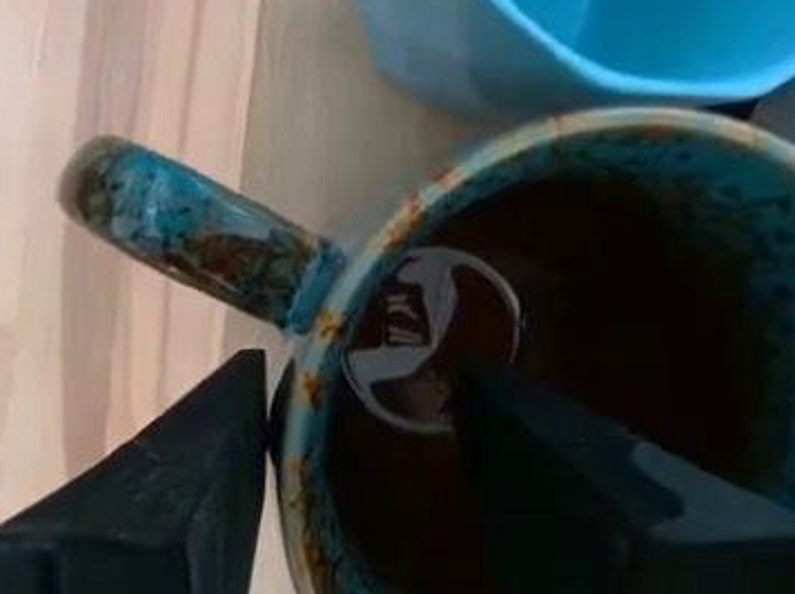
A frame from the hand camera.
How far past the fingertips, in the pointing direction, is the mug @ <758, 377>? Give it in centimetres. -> 1.9 cm
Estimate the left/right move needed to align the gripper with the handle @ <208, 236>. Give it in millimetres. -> left 23 mm
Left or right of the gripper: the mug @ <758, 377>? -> right
